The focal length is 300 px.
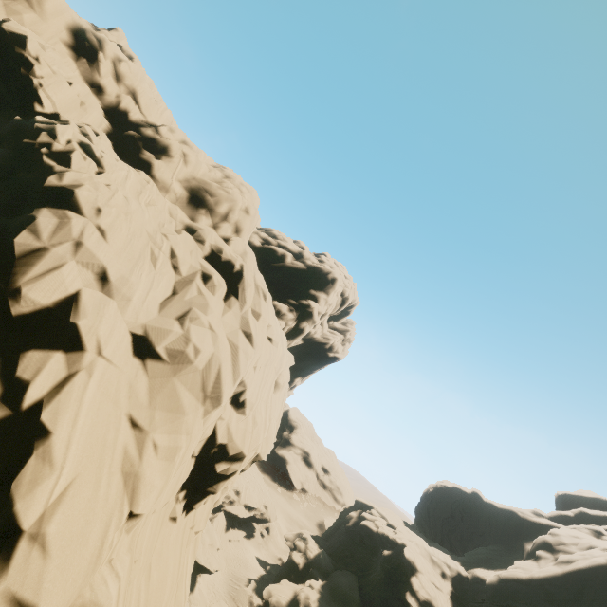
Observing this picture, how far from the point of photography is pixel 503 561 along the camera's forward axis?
44938mm

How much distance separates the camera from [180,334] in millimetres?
14086

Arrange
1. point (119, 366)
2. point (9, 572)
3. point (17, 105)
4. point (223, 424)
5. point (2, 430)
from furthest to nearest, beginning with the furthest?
point (17, 105) → point (223, 424) → point (119, 366) → point (2, 430) → point (9, 572)

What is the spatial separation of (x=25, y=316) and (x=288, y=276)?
95.9ft

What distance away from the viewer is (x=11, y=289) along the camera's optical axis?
33.8ft

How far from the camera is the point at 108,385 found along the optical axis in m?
11.0

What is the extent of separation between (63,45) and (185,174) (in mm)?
11940

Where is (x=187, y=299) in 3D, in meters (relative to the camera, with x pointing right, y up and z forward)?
(-6.05, 0.22, 15.81)

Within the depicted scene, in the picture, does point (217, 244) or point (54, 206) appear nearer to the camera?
point (54, 206)

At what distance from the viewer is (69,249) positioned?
1172cm

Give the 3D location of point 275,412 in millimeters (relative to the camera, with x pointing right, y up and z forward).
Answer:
(-2017, -7827, 21875)

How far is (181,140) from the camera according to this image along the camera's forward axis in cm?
2666

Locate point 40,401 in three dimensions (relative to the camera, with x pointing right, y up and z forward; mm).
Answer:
(-8157, -3042, 9406)

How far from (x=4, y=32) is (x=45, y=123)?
7.13 metres

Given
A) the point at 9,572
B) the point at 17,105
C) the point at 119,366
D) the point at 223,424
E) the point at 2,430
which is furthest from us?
the point at 17,105

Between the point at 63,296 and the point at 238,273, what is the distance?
10036 millimetres

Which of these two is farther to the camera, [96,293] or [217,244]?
[217,244]

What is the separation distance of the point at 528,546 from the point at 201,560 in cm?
4716

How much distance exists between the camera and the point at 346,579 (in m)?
43.1

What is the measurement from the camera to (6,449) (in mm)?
8445

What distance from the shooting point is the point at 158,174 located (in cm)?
2198

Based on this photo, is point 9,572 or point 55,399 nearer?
point 9,572

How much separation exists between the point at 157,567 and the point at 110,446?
7730 mm
